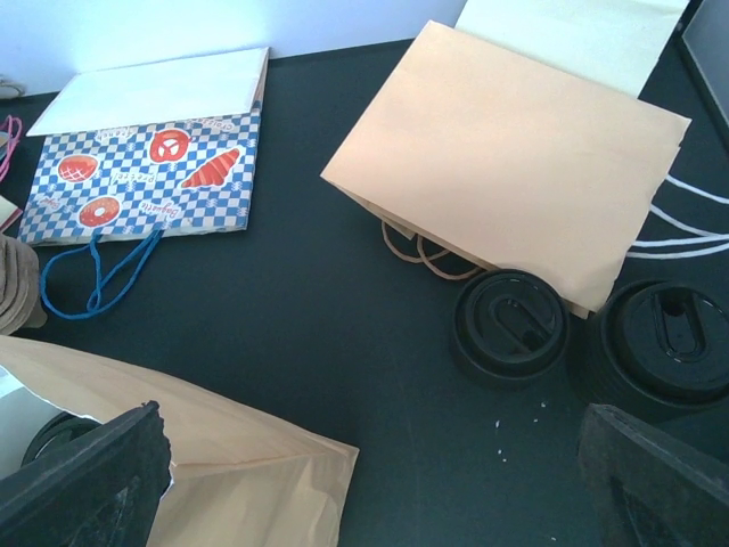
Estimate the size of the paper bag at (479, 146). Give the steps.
Actual span: about 26.5 cm
Endpoints: (373, 100), (644, 219)
Span in the image = sqrt((644 - 373)^2 + (219 - 100)^2) = 296 px
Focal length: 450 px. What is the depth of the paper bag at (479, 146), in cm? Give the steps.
Depth = focal length * actual span / span in the image = 450 * 26.5 / 296 = 40.3 cm
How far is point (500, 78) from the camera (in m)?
0.43
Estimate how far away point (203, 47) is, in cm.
58.3
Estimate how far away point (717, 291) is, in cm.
37.9
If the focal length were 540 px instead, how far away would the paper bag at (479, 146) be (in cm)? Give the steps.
Depth = focal length * actual span / span in the image = 540 * 26.5 / 296 = 48.3 cm
